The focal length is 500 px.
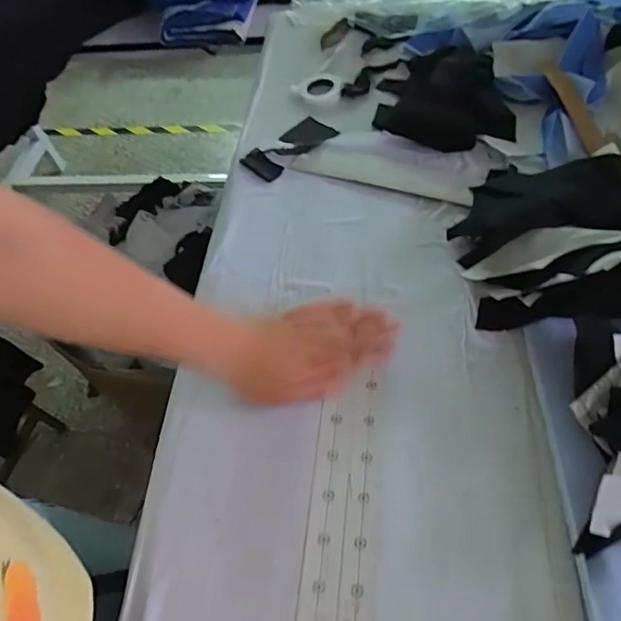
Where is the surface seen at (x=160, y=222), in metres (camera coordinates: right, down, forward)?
(-0.327, -0.193, 1.119)

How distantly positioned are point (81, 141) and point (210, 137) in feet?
2.025

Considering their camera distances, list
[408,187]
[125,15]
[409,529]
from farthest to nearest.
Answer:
[125,15]
[408,187]
[409,529]

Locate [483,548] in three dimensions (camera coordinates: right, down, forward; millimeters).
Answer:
(132, 181, 366)

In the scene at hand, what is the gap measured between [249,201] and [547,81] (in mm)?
420

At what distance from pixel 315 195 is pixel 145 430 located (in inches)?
39.78

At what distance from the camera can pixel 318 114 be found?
69.9 centimetres

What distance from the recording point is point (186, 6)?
967 mm

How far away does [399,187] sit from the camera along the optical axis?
0.595 meters

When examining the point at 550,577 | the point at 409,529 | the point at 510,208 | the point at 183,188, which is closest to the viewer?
the point at 550,577

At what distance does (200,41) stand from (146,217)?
374mm

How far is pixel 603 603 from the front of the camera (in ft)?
1.066

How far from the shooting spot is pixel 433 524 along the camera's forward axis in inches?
15.18

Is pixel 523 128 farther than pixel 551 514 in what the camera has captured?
Yes

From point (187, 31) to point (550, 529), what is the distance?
40.31 inches

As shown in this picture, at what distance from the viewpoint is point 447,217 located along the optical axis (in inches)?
22.20

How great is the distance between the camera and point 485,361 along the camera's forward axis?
18.04 inches

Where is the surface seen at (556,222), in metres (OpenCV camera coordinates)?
(0.246, -0.087, 0.486)

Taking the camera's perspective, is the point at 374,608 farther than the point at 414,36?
No

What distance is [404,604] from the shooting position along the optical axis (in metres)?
0.360

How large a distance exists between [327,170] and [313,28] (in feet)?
1.169

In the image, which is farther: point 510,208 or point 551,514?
point 510,208

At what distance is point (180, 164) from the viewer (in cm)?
207.4
